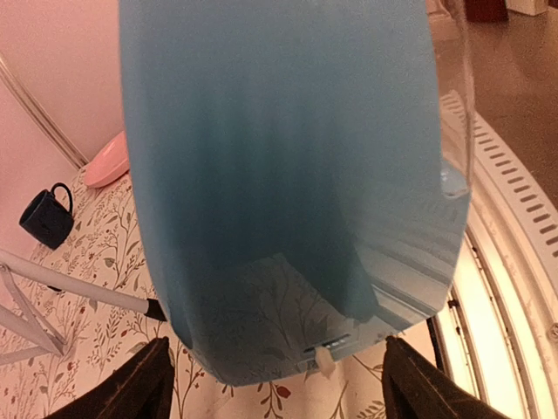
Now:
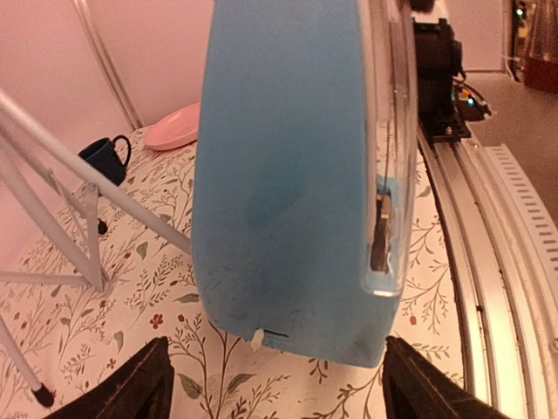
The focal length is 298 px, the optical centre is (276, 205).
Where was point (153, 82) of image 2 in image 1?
[84, 116]
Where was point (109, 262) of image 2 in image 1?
[68, 320]
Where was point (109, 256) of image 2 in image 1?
[67, 314]
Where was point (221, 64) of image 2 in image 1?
moved
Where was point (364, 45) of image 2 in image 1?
moved
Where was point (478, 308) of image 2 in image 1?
[452, 303]
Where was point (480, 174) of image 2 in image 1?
hidden
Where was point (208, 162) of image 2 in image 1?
moved
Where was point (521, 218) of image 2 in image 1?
[489, 176]
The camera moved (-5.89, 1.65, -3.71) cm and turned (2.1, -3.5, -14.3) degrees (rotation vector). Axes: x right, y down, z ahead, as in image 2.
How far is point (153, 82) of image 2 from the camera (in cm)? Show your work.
Match in image 1: (84, 116)
Lens distortion: too large to triangulate
Estimated depth ≈ 73.3 cm
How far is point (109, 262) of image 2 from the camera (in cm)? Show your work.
Match in image 1: (68, 320)
Lens distortion: too large to triangulate
Estimated depth ≈ 36.1 cm
